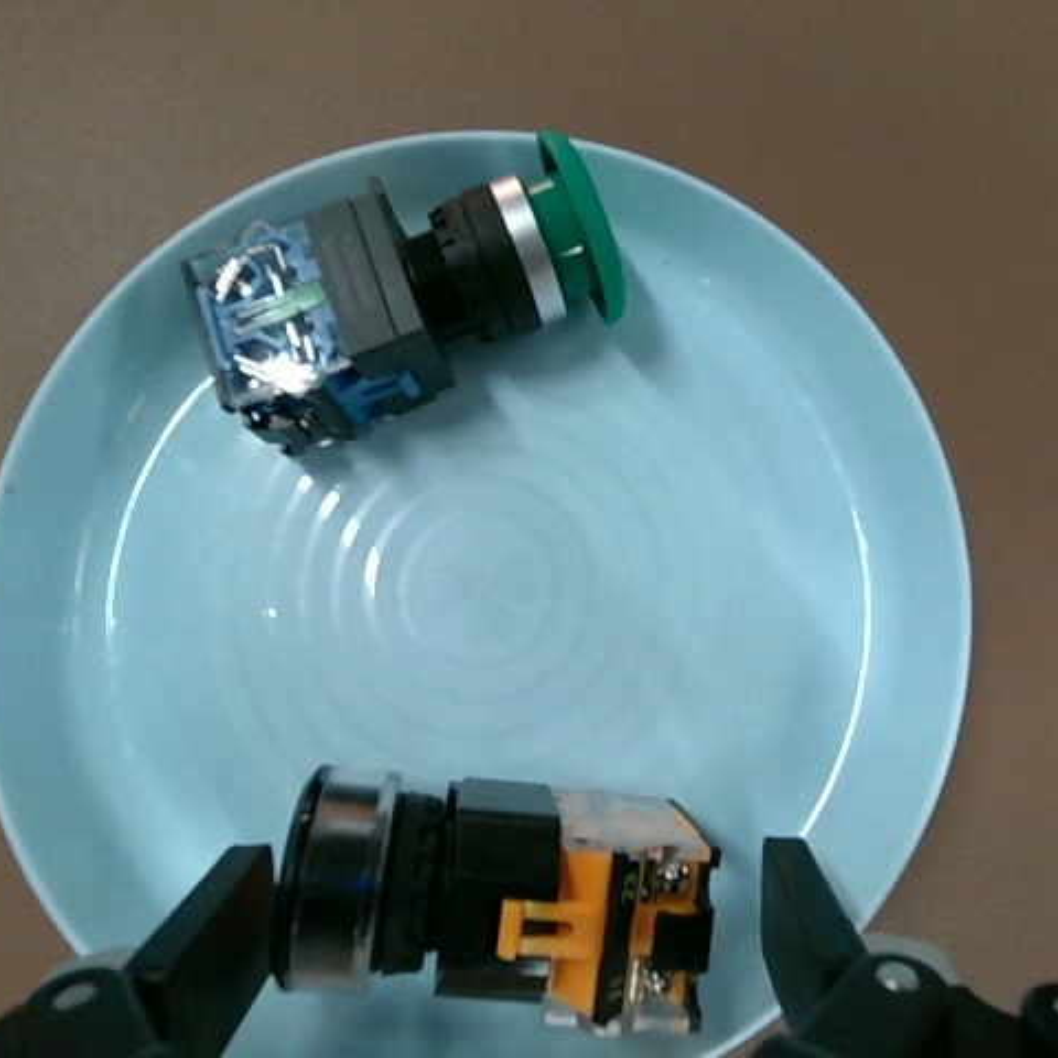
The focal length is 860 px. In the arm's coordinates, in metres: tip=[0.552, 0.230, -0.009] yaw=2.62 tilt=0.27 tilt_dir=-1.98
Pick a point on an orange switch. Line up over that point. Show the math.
Orange switch: pixel (512, 911)
Where the gripper would land: (522, 861)
Error right in the picture ≈ 0.003 m
Error up in the picture ≈ 0.001 m
Picture right, in the arm's axes = (cos(yaw), sin(yaw)) = (cos(2.62), sin(2.62)) = (-0.867, 0.498)
Picture up, in the arm's axes = (-sin(yaw), cos(yaw)) = (-0.498, -0.867)
Move = error right × picture right + error up × picture up = 0.003 × (-0.867, 0.498) + 0.001 × (-0.498, -0.867) = (-0.003, 0.001) m
Target = tip + move = (0.552, 0.230) + (-0.003, 0.001) = (0.549, 0.231) m
Distance to move = √((-0.003)² + 0.001²) = 0.003 m
Lined up to begin with (within 0.02 m)? 0.003 < 0.02, so yes
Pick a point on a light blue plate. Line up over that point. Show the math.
Light blue plate: pixel (525, 596)
Where the gripper would land: (522, 861)
Error right in the picture ≈ 0.001 m
Error up in the picture ≈ 0.052 m
Picture right, in the arm's axes = (cos(yaw), sin(yaw)) = (cos(2.62), sin(2.62)) = (-0.867, 0.498)
Picture up, in the arm's axes = (-sin(yaw), cos(yaw)) = (-0.498, -0.867)
Move = error right × picture right + error up × picture up = 0.001 × (-0.867, 0.498) + 0.052 × (-0.498, -0.867) = (-0.027, -0.045) m
Target = tip + move = (0.552, 0.230) + (-0.027, -0.045) = (0.525, 0.185) m
Distance to move = √((-0.027)² + (-0.045)²) = 0.052 m
Lined up to begin with (within 0.02 m)? 0.052 ≥ 0.02, so no
